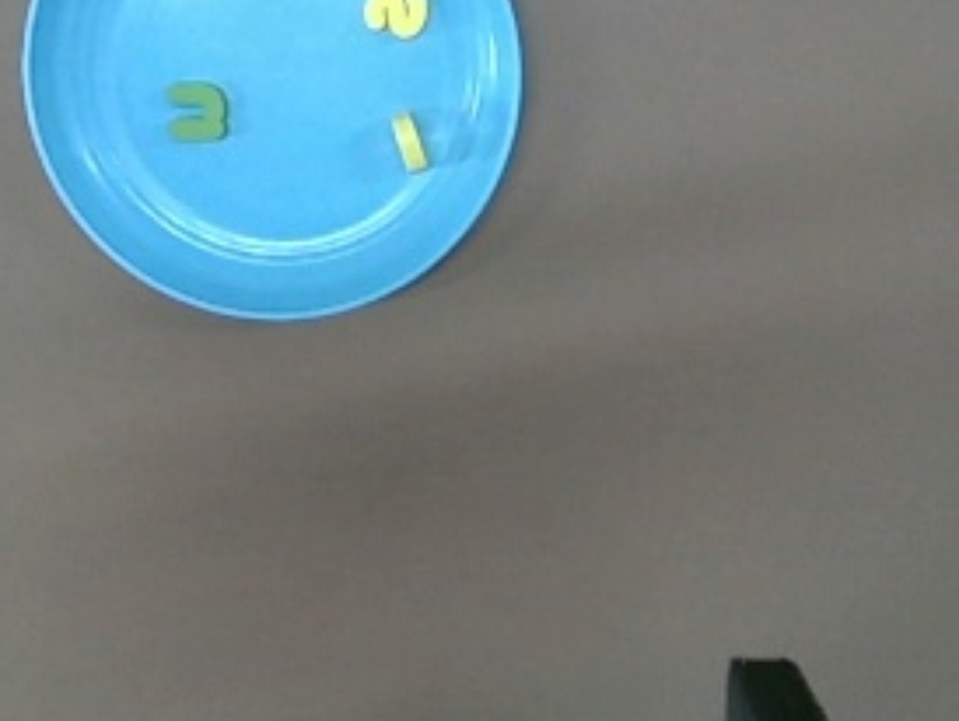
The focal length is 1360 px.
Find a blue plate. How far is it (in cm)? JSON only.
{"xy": [278, 145], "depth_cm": 55.9}
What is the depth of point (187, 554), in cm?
59.4
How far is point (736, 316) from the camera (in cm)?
57.2
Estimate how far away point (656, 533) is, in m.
0.59
